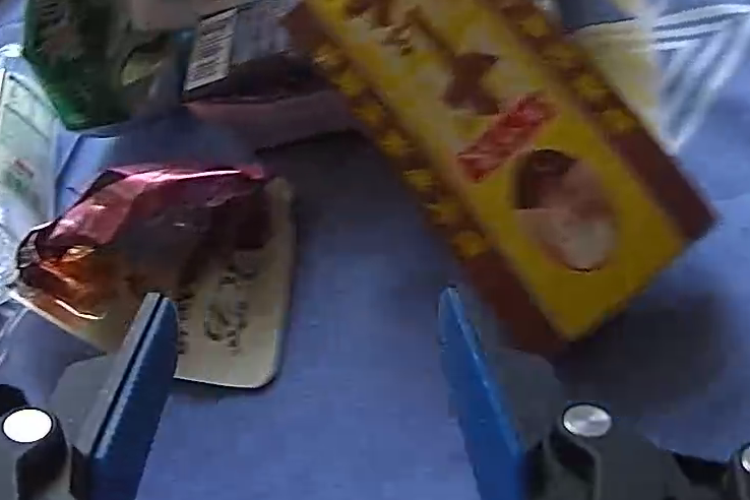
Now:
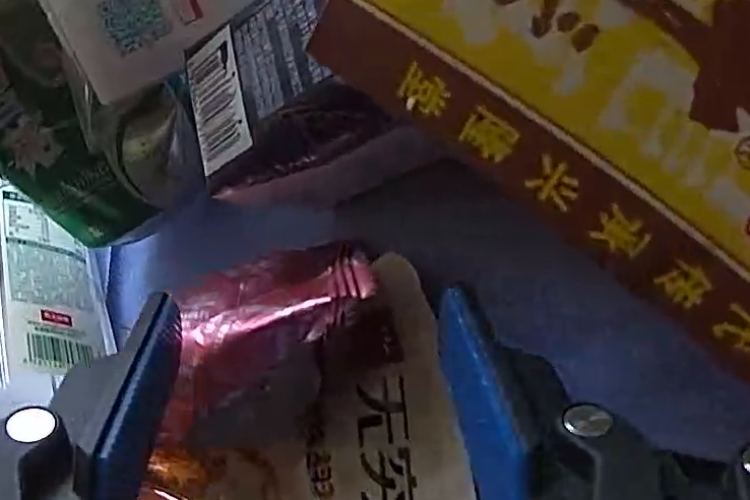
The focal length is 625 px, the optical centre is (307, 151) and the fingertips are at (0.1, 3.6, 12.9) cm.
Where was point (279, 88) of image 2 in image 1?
[253, 52]
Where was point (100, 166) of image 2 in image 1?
[105, 73]
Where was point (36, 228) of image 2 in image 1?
[25, 107]
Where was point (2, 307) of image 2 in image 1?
out of view
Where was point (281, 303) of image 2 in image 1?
[204, 171]
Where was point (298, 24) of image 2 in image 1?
[277, 20]
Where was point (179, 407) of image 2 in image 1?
[114, 219]
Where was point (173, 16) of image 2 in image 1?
out of view
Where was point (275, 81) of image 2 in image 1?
[252, 47]
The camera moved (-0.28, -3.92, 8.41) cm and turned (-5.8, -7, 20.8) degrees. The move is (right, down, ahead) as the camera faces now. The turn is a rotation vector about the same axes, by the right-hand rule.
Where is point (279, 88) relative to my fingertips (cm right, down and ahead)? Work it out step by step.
In image 1: (253, 52)
Lens distortion: small
With the camera's turn undone = (253, 52) rotated by (5.8, 7, -20.8) degrees = (284, 0)
Disparity in y = 0 - 88 = -88 px
Pixels from centre = 0 - 151 = -151 px
Depth = (focal length * move down - pixels from centre * move ahead) / disparity = (625 * (-3.92) - (-151) * 8.41) / (-88) = (-2450 - (-1269.91)) / (-88) = -1180.09 / (-88) = 13.4 cm
Right of the camera = (x - centre x) * depth / focal length = (279 - 307) * 13.4 / 625 = -0.6 cm
Down from the camera = (y - centre y) * depth / focal length = (88 - 151) * 13.4 / 625 = -1.4 cm
Offset = (right, down, depth) - fingertips = (-0.6, -1.4, 13.4) - (0.1, 3.6, 12.9) = (-0.7, -5.0, 0.5) cm
If I closed now, would that point be between the fingertips? no
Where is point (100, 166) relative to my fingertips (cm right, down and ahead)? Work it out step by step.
In image 1: (105, 73)
Lens distortion: small
With the camera's turn undone = (105, 73) rotated by (5.8, 7, -20.8) degrees = (158, 75)
Disparity in y = 75 - 166 = -91 px
Pixels from centre = 75 - 151 = -76 px
Depth = (focal length * move down - pixels from centre * move ahead) / disparity = (625 * (-3.92) - (-76) * 8.41) / (-91) = (-2450 - (-639.16)) / (-91) = -1810.84 / (-91) = 19.9 cm
Right of the camera ≈ -6.9 cm
Down from the camera ≈ 0.5 cm
Offset = (right, down, depth) - fingertips = (-6.9, 0.5, 19.9) - (0.1, 3.6, 12.9) = (-7.0, -3.1, 7.0) cm
If I closed now, would that point be between the fingertips? no
